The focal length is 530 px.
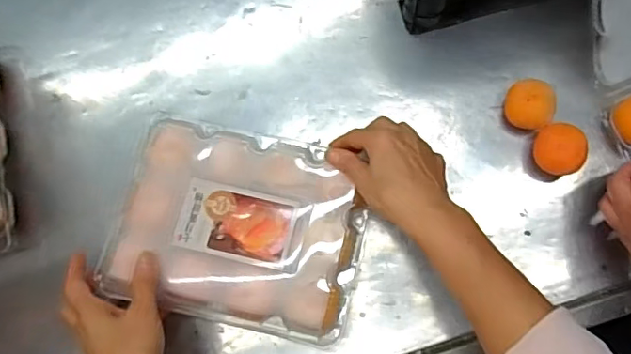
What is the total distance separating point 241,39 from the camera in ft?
1.847

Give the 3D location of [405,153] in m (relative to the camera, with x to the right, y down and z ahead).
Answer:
(0.074, -0.019, 0.423)

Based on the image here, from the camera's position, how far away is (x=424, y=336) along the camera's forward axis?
0.494 m

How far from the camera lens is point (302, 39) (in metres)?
0.557

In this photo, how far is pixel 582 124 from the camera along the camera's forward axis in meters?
0.516

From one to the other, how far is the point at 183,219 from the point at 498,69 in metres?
0.342

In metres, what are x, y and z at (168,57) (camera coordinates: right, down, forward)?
(-0.149, -0.125, 0.569)

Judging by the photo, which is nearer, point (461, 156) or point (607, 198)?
point (607, 198)

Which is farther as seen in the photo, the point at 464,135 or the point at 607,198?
the point at 464,135

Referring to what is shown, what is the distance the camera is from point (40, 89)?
595 millimetres

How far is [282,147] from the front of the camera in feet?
1.625

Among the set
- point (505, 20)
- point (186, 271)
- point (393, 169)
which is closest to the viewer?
point (393, 169)

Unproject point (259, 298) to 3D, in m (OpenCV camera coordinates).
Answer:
(-0.045, 0.103, 0.475)

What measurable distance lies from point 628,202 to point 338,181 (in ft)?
0.813

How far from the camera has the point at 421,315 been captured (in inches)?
19.64

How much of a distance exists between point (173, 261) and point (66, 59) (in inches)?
9.92

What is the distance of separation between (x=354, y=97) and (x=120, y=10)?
0.261 meters

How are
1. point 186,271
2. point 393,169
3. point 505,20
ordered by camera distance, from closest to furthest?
point 393,169 → point 186,271 → point 505,20

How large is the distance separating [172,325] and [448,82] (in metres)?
0.355

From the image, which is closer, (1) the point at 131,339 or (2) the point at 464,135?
(1) the point at 131,339

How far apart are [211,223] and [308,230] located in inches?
3.35

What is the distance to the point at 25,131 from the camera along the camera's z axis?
1.927 feet

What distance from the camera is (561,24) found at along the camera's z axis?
0.515 m
